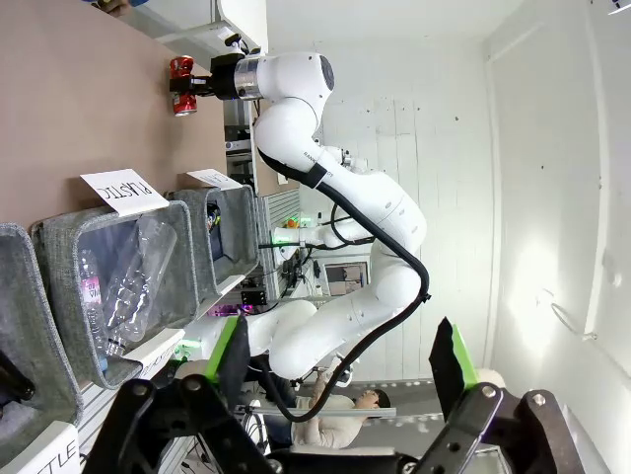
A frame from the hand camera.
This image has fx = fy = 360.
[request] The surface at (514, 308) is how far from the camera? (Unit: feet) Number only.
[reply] 9.7
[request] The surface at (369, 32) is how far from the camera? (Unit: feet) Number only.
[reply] 10.0
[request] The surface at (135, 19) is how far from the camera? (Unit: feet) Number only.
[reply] 5.7
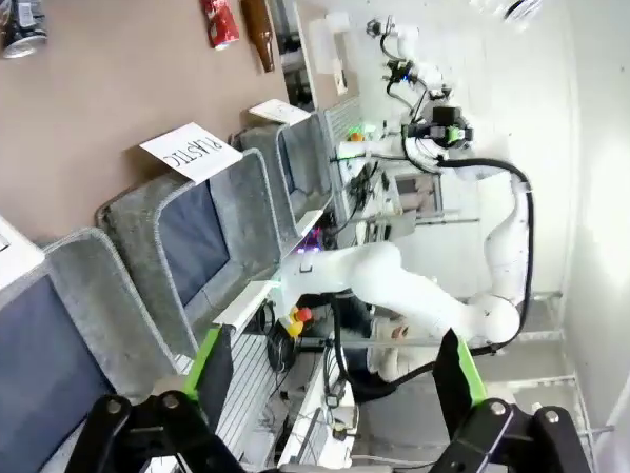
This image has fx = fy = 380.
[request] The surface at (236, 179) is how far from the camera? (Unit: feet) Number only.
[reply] 2.1
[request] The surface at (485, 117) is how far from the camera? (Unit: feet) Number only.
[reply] 10.3
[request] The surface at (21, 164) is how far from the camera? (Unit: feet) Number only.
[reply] 1.0
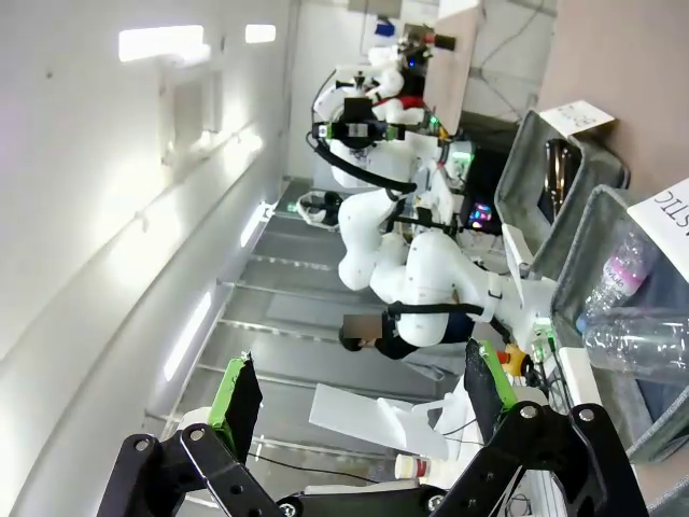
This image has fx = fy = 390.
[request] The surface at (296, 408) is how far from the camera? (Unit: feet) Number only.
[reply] 9.5
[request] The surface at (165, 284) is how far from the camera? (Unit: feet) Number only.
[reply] 8.6
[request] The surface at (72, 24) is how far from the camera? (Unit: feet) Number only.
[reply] 4.0
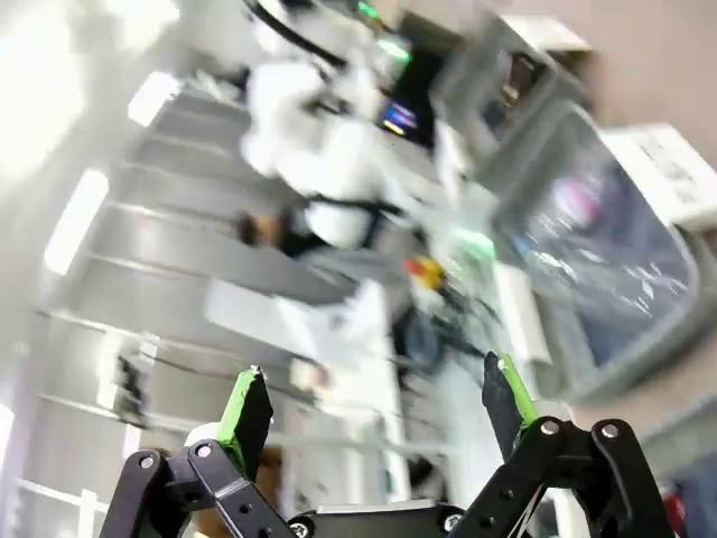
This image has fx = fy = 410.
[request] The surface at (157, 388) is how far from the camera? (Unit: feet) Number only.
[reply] 7.8
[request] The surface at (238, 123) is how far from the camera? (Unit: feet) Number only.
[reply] 14.0
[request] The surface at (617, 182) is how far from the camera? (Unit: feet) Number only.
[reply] 1.4
